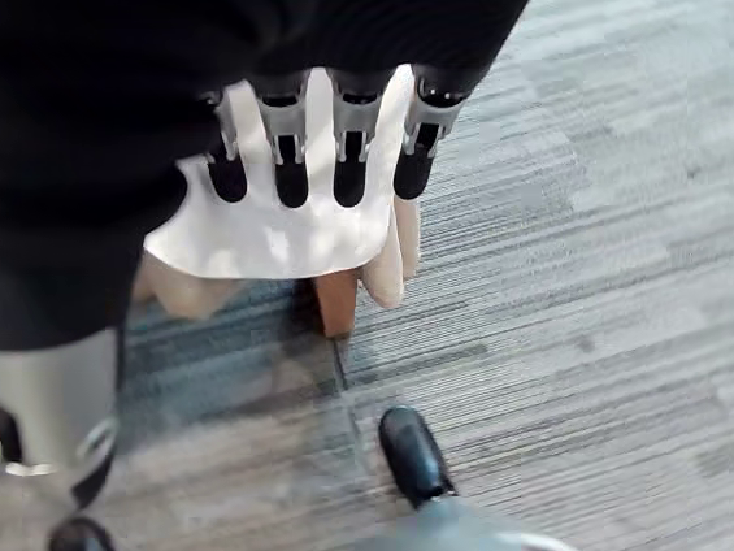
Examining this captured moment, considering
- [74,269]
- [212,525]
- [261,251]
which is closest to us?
[74,269]

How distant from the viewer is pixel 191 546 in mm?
511

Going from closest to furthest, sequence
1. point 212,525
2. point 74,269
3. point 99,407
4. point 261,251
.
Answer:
point 74,269 → point 99,407 → point 261,251 → point 212,525

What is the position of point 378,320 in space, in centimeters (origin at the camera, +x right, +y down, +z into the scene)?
(1.7, 6.8, 61.2)

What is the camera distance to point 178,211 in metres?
0.062

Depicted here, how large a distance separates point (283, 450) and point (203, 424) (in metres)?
0.120

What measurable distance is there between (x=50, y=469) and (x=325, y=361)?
0.486m

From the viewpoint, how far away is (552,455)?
564 millimetres

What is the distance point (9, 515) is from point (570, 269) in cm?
87.5

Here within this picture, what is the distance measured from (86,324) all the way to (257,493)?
0.554 meters

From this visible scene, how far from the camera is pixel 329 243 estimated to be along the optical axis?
22.0 cm

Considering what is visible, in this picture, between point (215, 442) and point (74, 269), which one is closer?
point (74, 269)

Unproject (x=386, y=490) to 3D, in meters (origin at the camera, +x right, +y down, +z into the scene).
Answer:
(0.026, 0.290, 0.540)

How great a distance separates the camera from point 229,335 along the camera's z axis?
1.952 ft

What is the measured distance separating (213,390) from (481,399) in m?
0.384

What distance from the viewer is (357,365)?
1.934 feet

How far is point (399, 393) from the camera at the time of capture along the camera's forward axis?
58.1cm

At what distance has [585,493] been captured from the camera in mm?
554

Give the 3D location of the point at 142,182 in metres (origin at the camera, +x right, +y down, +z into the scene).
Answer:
(-0.030, -0.012, 0.053)

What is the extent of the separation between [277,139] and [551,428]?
0.580 metres

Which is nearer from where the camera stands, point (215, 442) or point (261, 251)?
point (261, 251)

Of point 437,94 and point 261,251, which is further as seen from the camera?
point 261,251

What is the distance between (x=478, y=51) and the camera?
7.6 centimetres
